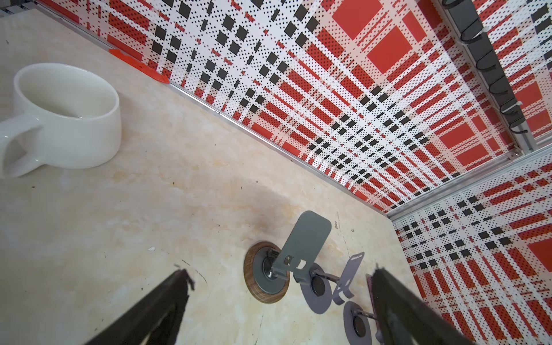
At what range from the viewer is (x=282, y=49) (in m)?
0.437

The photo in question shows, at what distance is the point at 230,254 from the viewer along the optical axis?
0.319 metres

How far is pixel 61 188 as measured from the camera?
0.769 ft

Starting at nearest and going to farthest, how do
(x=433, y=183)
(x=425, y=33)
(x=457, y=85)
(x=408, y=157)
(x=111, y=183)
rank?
(x=111, y=183)
(x=425, y=33)
(x=457, y=85)
(x=408, y=157)
(x=433, y=183)

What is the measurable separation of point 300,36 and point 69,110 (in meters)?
0.412

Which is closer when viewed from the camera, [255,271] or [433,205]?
[255,271]

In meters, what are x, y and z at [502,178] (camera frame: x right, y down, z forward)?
(0.733, 0.023, 0.633)

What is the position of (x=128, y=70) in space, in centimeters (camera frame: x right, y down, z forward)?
(-30.1, -18.7, 38.7)

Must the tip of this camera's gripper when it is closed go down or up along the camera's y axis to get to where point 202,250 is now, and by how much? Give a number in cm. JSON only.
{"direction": "down", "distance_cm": 6.4}

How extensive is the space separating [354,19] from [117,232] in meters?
0.530

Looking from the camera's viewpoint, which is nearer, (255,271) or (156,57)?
(255,271)

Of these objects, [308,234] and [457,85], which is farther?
[457,85]

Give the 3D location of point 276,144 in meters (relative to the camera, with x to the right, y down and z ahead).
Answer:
(-0.007, -0.080, 0.630)

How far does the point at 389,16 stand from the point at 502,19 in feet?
0.733

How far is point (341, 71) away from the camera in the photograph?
47.0 centimetres

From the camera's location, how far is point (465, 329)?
0.576 meters

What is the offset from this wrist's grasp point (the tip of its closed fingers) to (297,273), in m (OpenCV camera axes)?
(0.030, 0.101, 0.210)

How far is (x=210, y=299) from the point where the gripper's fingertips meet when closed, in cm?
22.9

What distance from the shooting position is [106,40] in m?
0.419

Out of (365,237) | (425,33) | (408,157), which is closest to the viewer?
(425,33)

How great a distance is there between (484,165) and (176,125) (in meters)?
0.955

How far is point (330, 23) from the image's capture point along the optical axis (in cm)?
39.9

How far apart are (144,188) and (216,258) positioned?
147 mm

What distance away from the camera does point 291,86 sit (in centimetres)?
49.9

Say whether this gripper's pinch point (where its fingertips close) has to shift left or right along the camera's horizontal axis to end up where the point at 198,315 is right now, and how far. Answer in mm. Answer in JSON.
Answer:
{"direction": "left", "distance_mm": 105}

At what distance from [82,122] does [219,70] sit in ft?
1.072

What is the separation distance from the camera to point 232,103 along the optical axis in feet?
1.756
